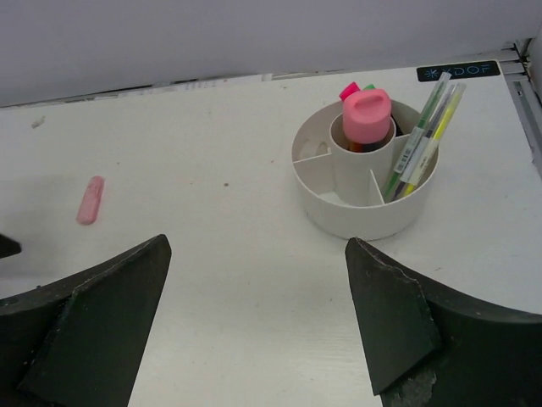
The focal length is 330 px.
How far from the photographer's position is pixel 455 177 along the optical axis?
15.86 inches

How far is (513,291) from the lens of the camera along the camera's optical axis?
0.33 m

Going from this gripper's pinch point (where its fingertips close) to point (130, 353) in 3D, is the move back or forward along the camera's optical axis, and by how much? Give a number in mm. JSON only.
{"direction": "back", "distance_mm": 39}

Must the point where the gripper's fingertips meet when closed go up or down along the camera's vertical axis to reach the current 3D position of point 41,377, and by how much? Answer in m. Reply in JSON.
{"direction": "down", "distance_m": 0.019}

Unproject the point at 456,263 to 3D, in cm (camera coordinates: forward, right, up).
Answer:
(35.1, 19.7, -5.8)

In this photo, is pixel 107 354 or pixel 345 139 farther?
pixel 345 139

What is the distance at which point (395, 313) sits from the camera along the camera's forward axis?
94 millimetres

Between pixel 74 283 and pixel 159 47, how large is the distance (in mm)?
598

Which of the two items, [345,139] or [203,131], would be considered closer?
[345,139]

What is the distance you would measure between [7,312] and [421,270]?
363 mm

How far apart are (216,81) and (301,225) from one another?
13.86 inches

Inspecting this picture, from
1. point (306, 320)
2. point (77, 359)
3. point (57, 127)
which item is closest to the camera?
point (77, 359)

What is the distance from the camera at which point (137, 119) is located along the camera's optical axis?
597 millimetres

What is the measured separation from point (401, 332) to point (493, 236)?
33.8 centimetres

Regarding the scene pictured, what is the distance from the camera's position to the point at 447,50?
1.710 feet

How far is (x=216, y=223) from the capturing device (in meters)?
0.44

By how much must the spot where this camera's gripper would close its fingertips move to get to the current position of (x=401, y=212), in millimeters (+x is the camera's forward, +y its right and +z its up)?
(169, 132, 13)

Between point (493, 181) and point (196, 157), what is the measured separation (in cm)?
40.3

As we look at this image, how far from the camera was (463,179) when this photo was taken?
0.40 meters

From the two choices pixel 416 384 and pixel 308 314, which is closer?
pixel 416 384

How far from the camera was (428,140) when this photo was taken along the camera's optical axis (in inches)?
12.60

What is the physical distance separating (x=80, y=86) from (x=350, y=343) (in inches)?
27.94

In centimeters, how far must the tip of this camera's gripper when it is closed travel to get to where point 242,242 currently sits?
27.3

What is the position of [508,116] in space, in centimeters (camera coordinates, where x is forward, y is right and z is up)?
(43.2, 31.3, 12.1)

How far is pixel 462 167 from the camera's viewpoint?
16.07 inches

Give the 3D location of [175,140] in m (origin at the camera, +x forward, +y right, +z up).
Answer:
(0.546, -0.158, 0.112)

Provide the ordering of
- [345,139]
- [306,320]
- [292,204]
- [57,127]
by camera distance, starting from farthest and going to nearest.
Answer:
[57,127], [292,204], [306,320], [345,139]
